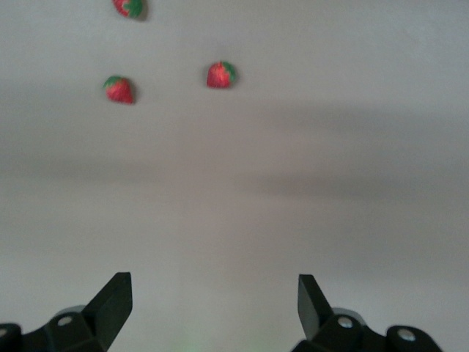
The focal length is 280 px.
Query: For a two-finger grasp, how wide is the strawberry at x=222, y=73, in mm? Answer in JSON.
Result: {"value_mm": 35}
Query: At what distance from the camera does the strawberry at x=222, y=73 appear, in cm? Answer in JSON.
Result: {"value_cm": 34.7}
